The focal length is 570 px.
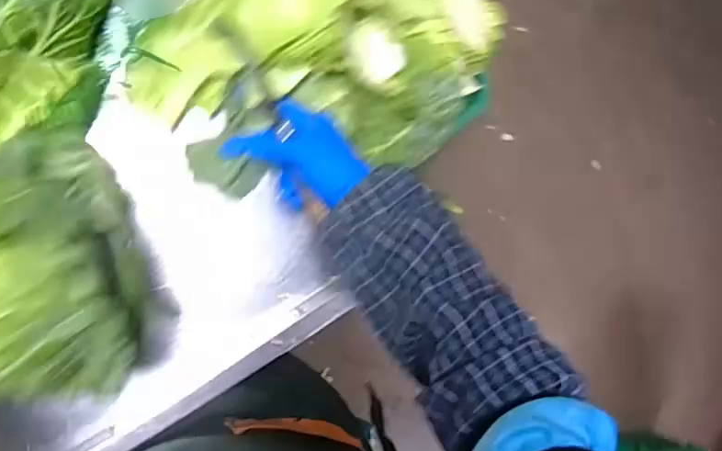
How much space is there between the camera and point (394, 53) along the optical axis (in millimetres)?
542

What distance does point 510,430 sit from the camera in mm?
311

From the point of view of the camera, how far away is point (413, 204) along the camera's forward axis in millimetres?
443

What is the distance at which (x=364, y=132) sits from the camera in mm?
541

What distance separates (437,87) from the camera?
541mm

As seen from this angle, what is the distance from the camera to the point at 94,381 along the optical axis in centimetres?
37.3

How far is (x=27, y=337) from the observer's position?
0.307m

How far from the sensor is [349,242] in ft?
1.428
